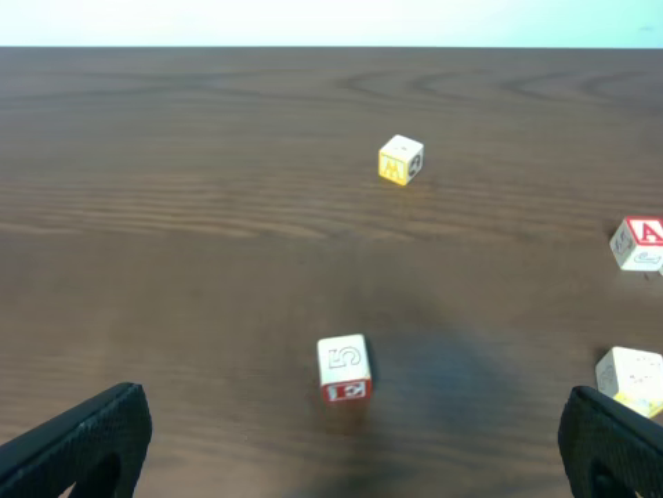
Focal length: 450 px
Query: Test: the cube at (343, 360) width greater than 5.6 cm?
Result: no
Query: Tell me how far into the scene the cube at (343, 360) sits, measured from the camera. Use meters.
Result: Around 0.277 m.
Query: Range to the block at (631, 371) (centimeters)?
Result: Somewhere near 27.0 cm.
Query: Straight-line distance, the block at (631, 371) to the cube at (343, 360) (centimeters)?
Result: That's roughly 17.5 cm.
